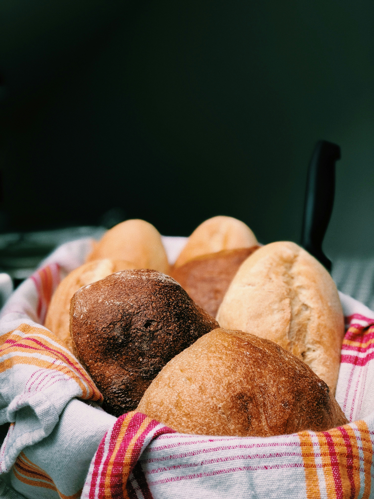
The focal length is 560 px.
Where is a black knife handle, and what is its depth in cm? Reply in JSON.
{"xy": [319, 199], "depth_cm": 48.5}
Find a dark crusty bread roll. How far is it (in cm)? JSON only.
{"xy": [240, 390], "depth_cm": 28.9}
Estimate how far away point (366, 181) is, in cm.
61.7
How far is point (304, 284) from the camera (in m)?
0.396
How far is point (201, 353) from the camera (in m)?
0.304
